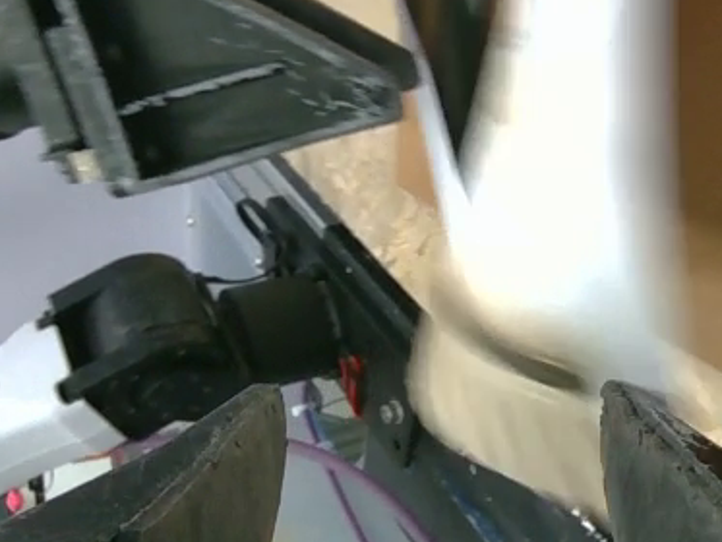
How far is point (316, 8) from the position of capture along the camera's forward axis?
0.274 meters

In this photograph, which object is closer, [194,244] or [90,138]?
[90,138]

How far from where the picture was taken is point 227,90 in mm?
248

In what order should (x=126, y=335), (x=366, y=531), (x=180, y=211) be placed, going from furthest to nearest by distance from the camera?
(x=180, y=211), (x=366, y=531), (x=126, y=335)

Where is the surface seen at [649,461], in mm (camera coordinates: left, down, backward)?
(-37, 24, -104)

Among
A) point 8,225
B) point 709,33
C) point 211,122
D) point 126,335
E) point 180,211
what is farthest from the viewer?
point 180,211

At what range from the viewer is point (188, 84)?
24.6 cm

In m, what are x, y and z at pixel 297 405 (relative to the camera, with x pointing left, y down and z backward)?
(0.042, 0.092, -0.586)

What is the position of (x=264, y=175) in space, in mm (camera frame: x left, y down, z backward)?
(64, -65, -582)

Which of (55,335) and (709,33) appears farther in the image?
(55,335)

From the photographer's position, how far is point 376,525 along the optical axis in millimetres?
517

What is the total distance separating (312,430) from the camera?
57.7 centimetres

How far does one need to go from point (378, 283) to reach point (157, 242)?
1.154 feet

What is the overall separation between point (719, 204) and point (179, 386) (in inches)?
11.27

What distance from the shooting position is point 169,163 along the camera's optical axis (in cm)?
25.4

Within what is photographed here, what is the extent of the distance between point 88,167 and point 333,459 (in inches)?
13.64

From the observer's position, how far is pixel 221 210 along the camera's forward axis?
67.0 centimetres

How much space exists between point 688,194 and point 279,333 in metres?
0.270

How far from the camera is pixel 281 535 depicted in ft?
2.272

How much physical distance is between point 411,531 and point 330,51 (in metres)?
0.313

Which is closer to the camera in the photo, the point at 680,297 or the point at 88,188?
the point at 680,297

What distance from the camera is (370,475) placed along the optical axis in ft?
1.678

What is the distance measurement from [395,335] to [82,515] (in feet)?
1.172
